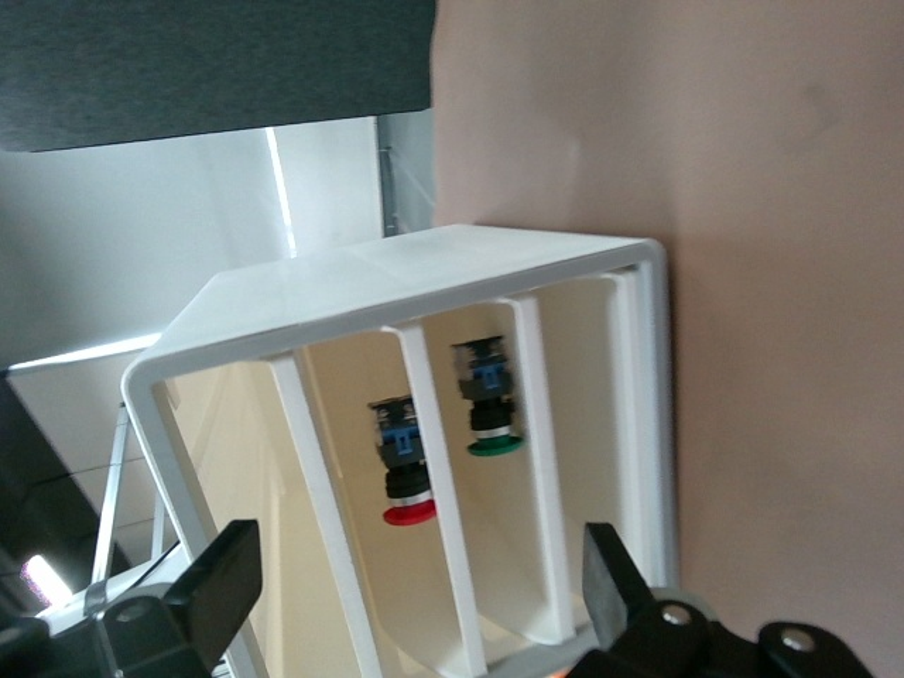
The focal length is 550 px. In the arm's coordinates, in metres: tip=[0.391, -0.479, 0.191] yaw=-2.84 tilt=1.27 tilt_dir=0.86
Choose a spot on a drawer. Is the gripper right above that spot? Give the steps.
Drawer: pixel (441, 480)
Spot straight below the gripper: (888, 393)
Gap right in the picture ≈ -0.100 m
Gap up in the picture ≈ -0.092 m
Picture right, in the arm's axes = (cos(yaw), sin(yaw)) = (cos(-2.84), sin(-2.84)) = (-0.955, -0.297)
Picture up, in the arm's axes = (-sin(yaw), cos(yaw)) = (0.297, -0.955)
Move = gap right · picture right + gap up · picture up = -0.100 · (-0.955, -0.297) + (-0.092) · (0.297, -0.955) = (0.068, 0.118) m
New position = tip + move = (0.391, -0.479) + (0.068, 0.118) = (0.459, -0.361) m
Length of the move = √(0.068² + 0.118²) = 0.136 m
Lined up (within 0.02 m)? 0.136 ≥ 0.02, so no
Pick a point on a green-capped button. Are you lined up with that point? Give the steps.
Green-capped button: pixel (492, 424)
Spot straight below the gripper: (888, 393)
Gap right in the picture ≈ -0.148 m
Gap up in the picture ≈ -0.110 m
Picture right, in the arm's axes = (cos(yaw), sin(yaw)) = (cos(-2.84), sin(-2.84)) = (-0.955, -0.297)
Picture up, in the arm's axes = (-sin(yaw), cos(yaw)) = (0.297, -0.955)
Move = gap right · picture right + gap up · picture up = -0.148 · (-0.955, -0.297) + (-0.110) · (0.297, -0.955) = (0.109, 0.149) m
New position = tip + move = (0.391, -0.479) + (0.109, 0.149) = (0.500, -0.330) m
Length of the move = √(0.109² + 0.149²) = 0.185 m
Lined up (within 0.02 m)? 0.185 ≥ 0.02, so no
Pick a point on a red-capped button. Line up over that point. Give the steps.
Red-capped button: pixel (406, 510)
Spot straight below the gripper: (888, 393)
Gap right in the picture ≈ -0.122 m
Gap up in the picture ≈ -0.137 m
Picture right, in the arm's axes = (cos(yaw), sin(yaw)) = (cos(-2.84), sin(-2.84)) = (-0.955, -0.297)
Picture up, in the arm's axes = (-sin(yaw), cos(yaw)) = (0.297, -0.955)
Move = gap right · picture right + gap up · picture up = -0.122 · (-0.955, -0.297) + (-0.137) · (0.297, -0.955) = (0.076, 0.167) m
New position = tip + move = (0.391, -0.479) + (0.076, 0.167) = (0.467, -0.312) m
Length of the move = √(0.076² + 0.167²) = 0.183 m
Lined up to begin with (within 0.02 m)? 0.183 ≥ 0.02, so no
